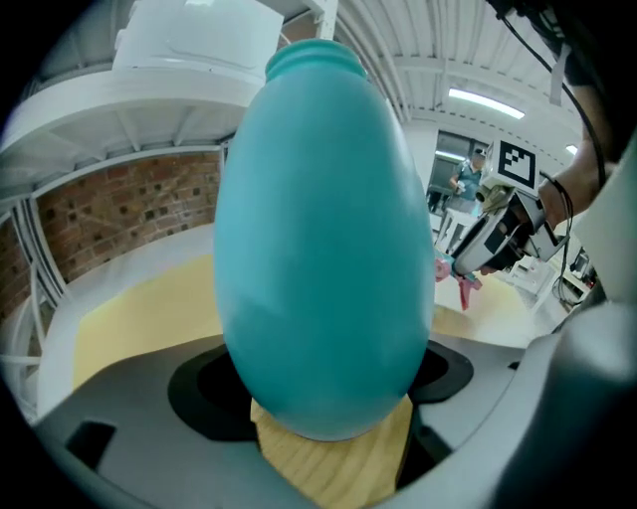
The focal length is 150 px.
Q: Estimate how far from the lens the surface at (241, 341) is. I need it in millimetres. Reply in plain English.
A: 55 millimeters or so.
Q: Would you say the surface at (230, 196) sits under 30 millimeters away from the camera?
A: no
Q: Estimate how far the surface at (223, 211) lies from the surface at (395, 305) in the physical scene. I need it in millimetres. Reply in plain English.
A: Straight line: 75 millimeters.
Q: Next, the distance between the surface at (402, 242) and the surface at (351, 166). I need it in millimetres. Reply in plain English.
A: Just about 30 millimeters.
Q: please estimate depth for the surface at (223, 211)
I need it in millimetres. Reply in plain English.
A: The surface at (223, 211) sits about 53 millimeters away.
